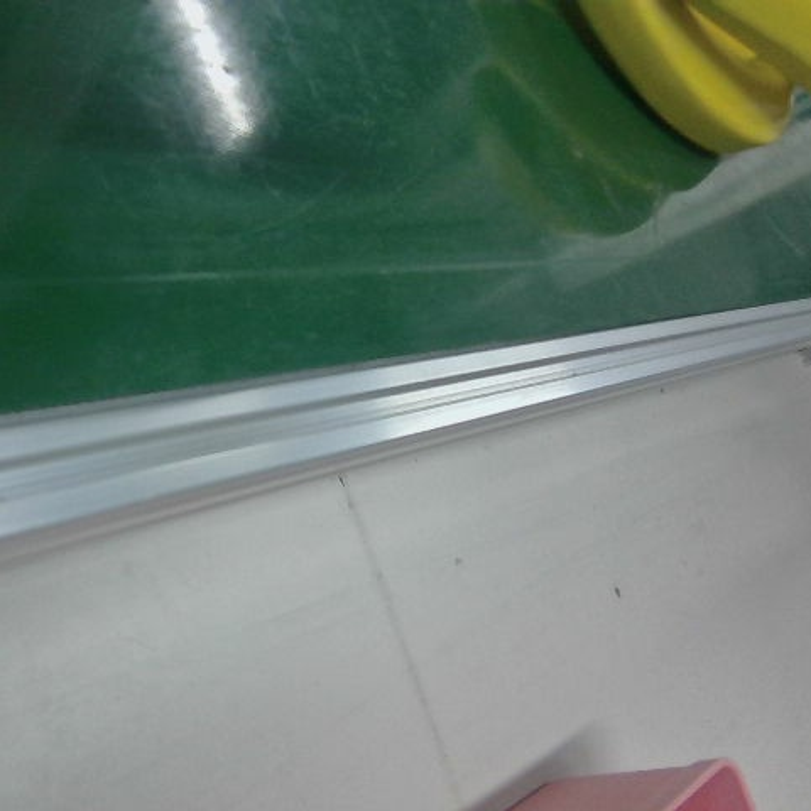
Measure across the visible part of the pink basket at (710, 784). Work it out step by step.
Actual size ≈ 10.0 cm
Opposite edges: (548, 784), (744, 784)
Size in pixels = 744 − 548 = 196 px
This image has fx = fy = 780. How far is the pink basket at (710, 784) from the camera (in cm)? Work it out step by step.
Depth = focal length × actual size / size in pixels = 780 × 10.0 / 196 = 39.8 cm
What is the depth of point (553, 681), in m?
0.487
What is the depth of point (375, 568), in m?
0.435
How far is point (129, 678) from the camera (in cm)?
33.3
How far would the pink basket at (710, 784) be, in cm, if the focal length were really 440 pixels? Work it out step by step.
Depth = focal length × actual size / size in pixels = 440 × 10.0 / 196 = 22.4 cm
